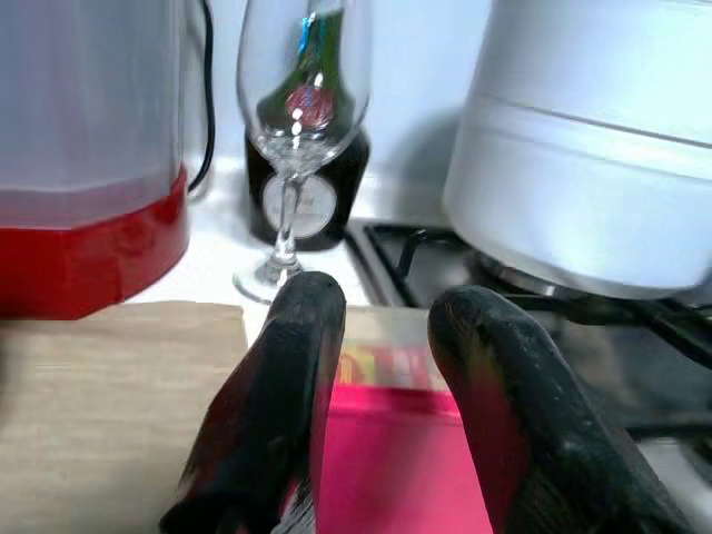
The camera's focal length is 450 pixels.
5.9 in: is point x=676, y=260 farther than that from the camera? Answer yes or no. Yes.
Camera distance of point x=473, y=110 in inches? 12 in.
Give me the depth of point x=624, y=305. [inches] 11 in.
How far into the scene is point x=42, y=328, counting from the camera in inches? 9 in.
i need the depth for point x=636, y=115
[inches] 9 in.
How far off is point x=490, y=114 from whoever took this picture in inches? 11 in.
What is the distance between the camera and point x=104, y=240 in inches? 9 in.
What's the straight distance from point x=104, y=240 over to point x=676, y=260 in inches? 13 in.
